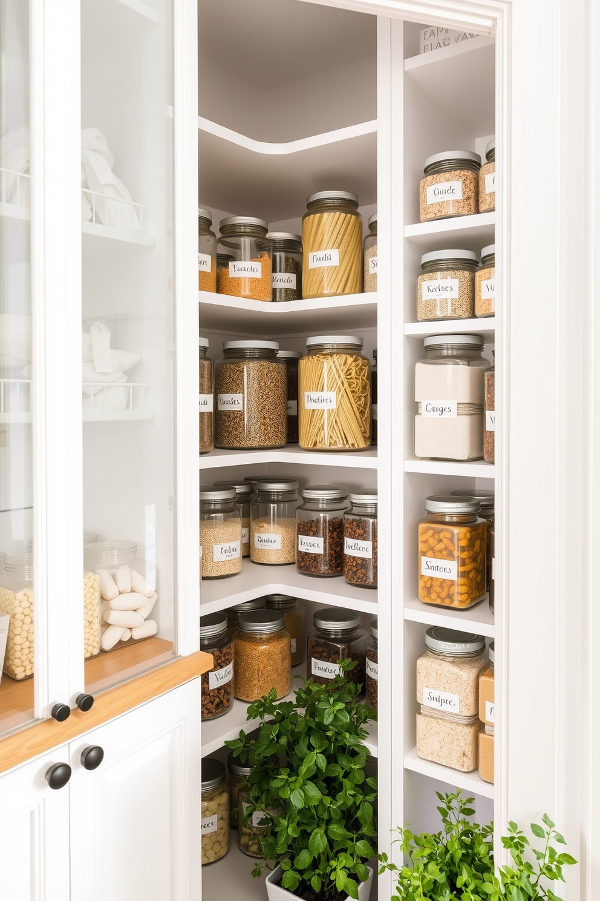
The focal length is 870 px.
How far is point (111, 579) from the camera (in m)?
1.180
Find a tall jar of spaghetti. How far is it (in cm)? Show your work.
Location: (334, 395)
Endpoints: (334, 335), (334, 450)
Size in pixels = 450 − 335 = 115 px
Actual size ≈ 19.6 cm
Distance = focal length × actual size / size in pixels = 870 × 19.6 / 115 = 148.3 cm
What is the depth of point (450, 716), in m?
1.353
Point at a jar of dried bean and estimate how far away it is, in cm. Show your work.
Location: (219, 666)
Endpoints: (216, 613), (217, 716)
Size in pixels = √((217 − 216)² + (716 − 613)²) = 103 px
Actual size ≈ 17.8 cm
Distance = focal length × actual size / size in pixels = 870 × 17.8 / 103 = 150.3 cm
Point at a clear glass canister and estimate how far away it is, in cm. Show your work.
Location: (450, 398)
Endpoints: (446, 459), (453, 334)
Size in pixels = √((453 − 446)² + (459 − 334)²) = 125 px
Actual size ≈ 19.5 cm
Distance = focal length × actual size / size in pixels = 870 × 19.5 / 125 = 135.7 cm
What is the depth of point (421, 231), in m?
1.355
